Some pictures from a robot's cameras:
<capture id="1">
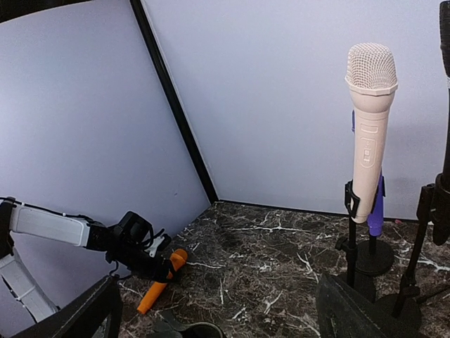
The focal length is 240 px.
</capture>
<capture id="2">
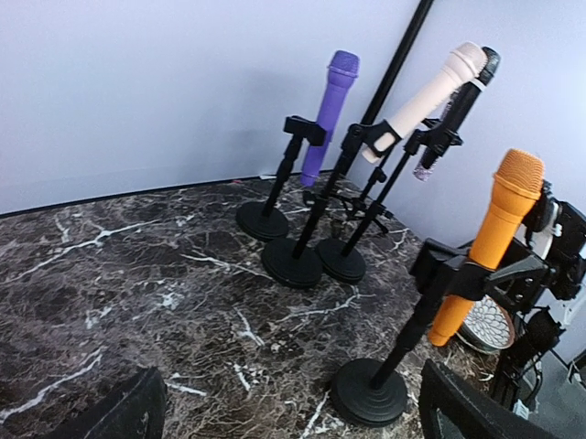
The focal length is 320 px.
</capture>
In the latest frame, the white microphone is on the right.
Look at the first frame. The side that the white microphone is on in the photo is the right.
